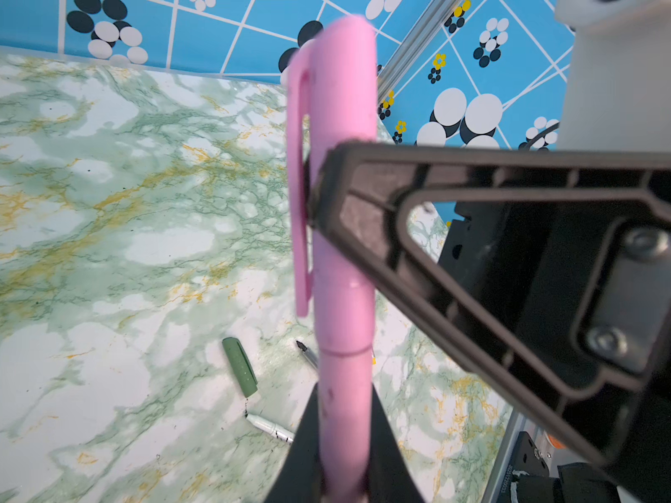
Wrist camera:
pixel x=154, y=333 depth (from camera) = 0.272 meters
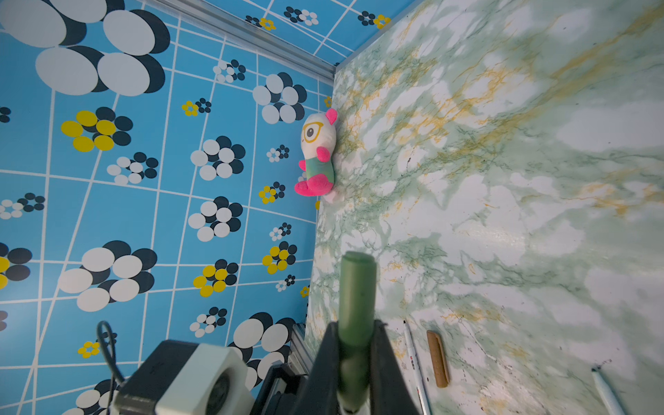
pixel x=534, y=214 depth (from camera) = 0.227 meters
